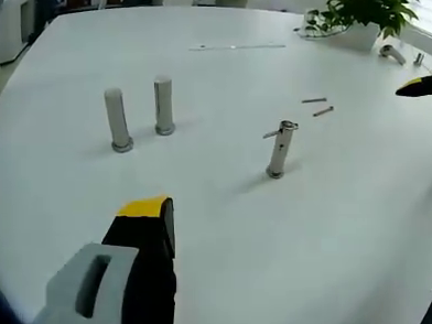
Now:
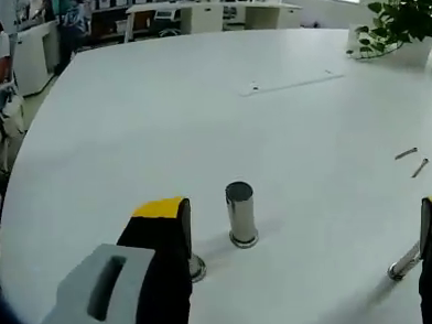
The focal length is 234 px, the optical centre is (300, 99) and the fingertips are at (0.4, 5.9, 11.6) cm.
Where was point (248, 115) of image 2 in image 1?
[191, 62]
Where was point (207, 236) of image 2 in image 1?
[139, 125]
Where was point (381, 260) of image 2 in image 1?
[263, 161]
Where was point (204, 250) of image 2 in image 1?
[134, 134]
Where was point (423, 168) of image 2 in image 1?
[327, 112]
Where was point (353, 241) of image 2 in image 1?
[244, 145]
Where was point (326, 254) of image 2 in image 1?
[221, 147]
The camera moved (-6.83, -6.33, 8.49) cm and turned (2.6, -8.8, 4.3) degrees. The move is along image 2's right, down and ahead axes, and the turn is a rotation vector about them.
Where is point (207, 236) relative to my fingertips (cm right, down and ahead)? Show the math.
Match in image 1: (139, 125)
Lens distortion: too large to triangulate
Estimated depth ≈ 16.7 cm
Right of the camera ≈ -8.1 cm
Down from the camera ≈ 12.0 cm
From the fingertips = (right, down, depth) - fingertips = (-8.1, 12.0, 16.7) - (0.4, 5.9, 11.6) = (-8.5, 6.1, 5.1) cm
Would the fingertips close on that exact spot? no
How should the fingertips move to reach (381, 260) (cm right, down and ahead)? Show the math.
Match in image 1: (263, 161)
Lens distortion: too large to triangulate
Estimated depth ≈ 16.2 cm
Right of the camera ≈ 7.2 cm
Down from the camera ≈ 14.3 cm
From the fingertips = (right, down, depth) - fingertips = (7.2, 14.3, 16.2) - (0.4, 5.9, 11.6) = (6.8, 8.4, 4.6) cm
Would the fingertips close on that exact spot? no
